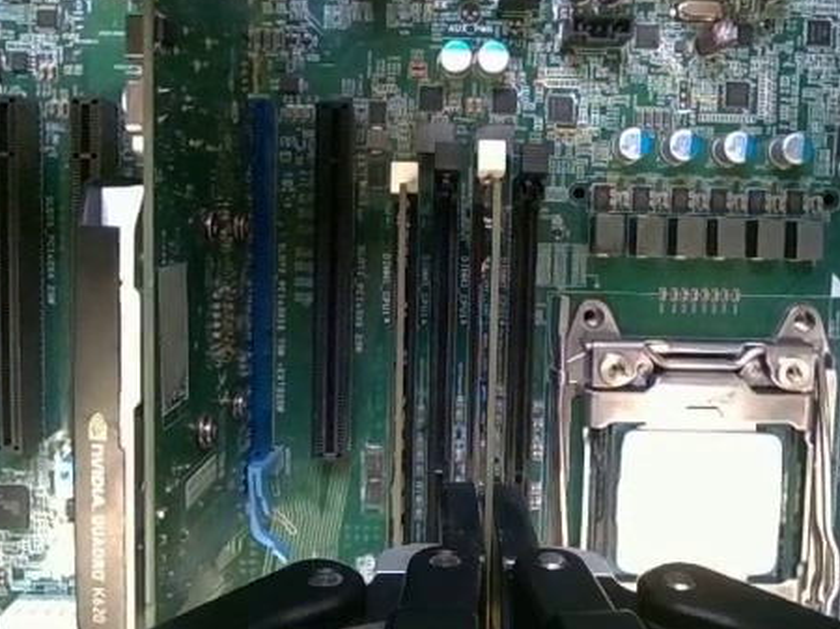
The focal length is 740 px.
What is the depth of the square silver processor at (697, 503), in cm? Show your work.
Actual span ≈ 4.4 cm
Endpoints: (615, 502), (781, 505)
Apparent span = √((781 - 615)² + (505 - 502)²) = 166 px
Distance = focal length × actual span / apparent span = 740 × 4.4 / 166 = 19.6 cm
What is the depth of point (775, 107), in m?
0.190
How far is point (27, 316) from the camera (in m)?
0.188
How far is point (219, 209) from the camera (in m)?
0.155
